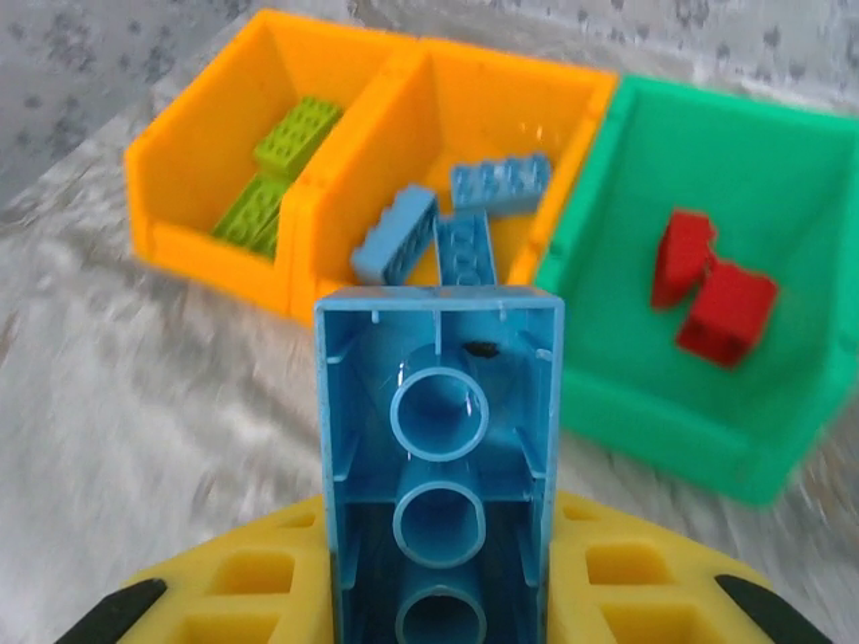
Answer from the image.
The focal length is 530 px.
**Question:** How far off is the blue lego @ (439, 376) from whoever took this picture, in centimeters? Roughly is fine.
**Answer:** About 8 cm.

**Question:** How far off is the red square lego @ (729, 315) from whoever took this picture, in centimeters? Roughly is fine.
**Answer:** About 25 cm.

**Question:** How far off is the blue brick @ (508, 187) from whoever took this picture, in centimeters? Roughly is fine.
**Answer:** About 32 cm.

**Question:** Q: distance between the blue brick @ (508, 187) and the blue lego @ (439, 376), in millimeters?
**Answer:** About 265 mm.

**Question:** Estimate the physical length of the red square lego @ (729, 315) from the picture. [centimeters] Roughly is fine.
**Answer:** About 5 cm.

